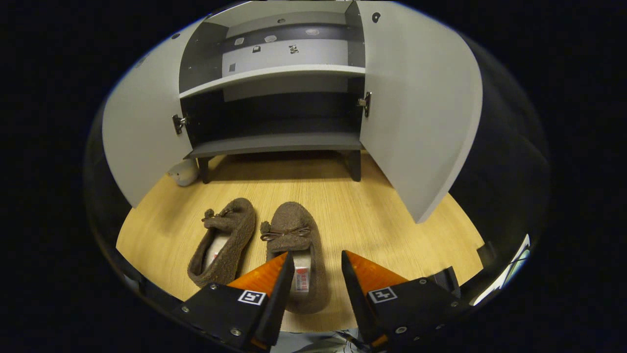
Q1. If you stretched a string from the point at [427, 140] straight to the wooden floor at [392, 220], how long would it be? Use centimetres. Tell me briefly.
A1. Just about 24.6 centimetres.

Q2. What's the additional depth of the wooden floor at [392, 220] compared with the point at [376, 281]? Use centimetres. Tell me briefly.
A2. The gap is 24.3 centimetres.

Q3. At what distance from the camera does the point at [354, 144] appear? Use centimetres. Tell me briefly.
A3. Its depth is about 35.3 centimetres.

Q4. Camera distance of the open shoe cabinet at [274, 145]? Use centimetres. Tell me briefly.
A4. Close to 35.0 centimetres.

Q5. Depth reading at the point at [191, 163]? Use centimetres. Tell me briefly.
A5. Roughly 38.3 centimetres.

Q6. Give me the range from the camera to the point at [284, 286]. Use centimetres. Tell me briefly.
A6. Around 8.9 centimetres.

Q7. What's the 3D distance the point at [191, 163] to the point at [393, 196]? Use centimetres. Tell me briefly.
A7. roughly 61.4 centimetres

